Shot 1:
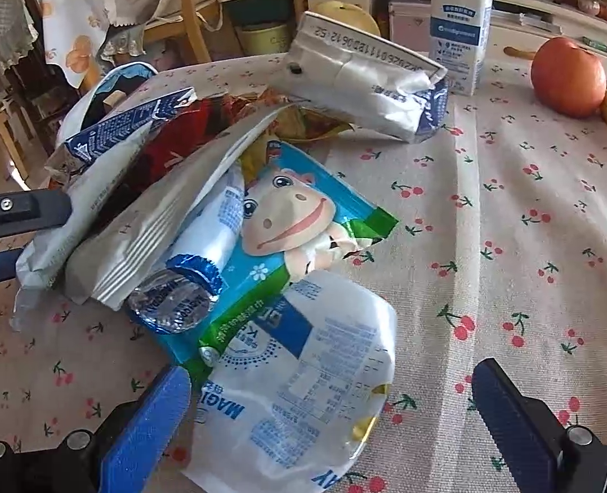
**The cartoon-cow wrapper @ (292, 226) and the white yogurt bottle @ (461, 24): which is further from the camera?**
My answer is the white yogurt bottle.

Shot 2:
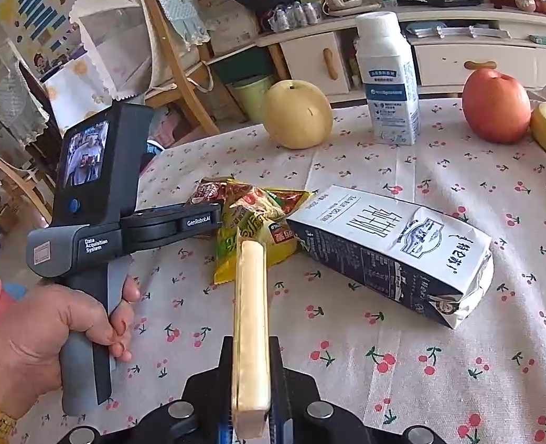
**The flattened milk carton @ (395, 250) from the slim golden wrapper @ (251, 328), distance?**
0.114 m or so.

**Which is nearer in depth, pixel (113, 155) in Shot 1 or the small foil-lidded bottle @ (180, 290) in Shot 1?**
The small foil-lidded bottle @ (180, 290) in Shot 1 is in front.

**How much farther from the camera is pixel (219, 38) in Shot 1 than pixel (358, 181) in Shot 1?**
1.214 m more distance.

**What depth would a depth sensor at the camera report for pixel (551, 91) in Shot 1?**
Its depth is about 0.229 m.

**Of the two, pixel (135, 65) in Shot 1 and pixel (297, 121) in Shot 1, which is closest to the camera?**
Pretty sure it's pixel (297, 121) in Shot 1.

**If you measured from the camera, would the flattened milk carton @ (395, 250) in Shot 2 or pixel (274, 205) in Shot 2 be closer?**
Closer: the flattened milk carton @ (395, 250) in Shot 2

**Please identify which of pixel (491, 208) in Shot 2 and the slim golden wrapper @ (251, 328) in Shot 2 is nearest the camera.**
The slim golden wrapper @ (251, 328) in Shot 2.

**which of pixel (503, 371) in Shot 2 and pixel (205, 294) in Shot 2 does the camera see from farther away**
Pixel (205, 294) in Shot 2 is further.

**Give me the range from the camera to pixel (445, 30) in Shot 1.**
0.230 m from the camera.

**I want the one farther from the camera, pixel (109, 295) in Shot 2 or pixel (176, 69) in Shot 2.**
Farther: pixel (176, 69) in Shot 2

